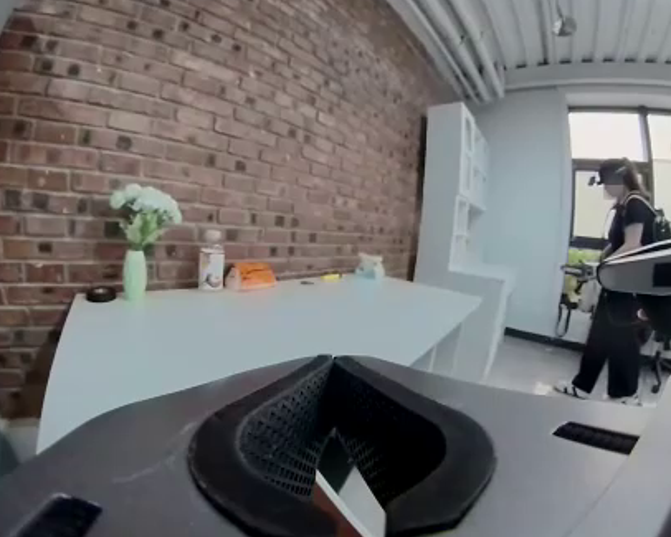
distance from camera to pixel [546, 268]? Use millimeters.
2041

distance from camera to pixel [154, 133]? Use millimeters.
530

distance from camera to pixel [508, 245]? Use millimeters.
2229

